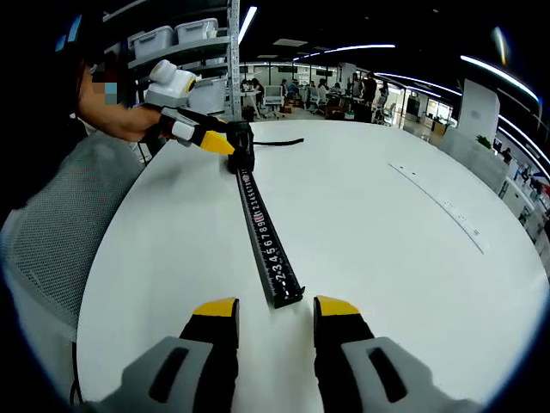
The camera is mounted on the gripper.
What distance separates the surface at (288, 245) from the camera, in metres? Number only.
0.186
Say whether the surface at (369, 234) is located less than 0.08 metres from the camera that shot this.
No
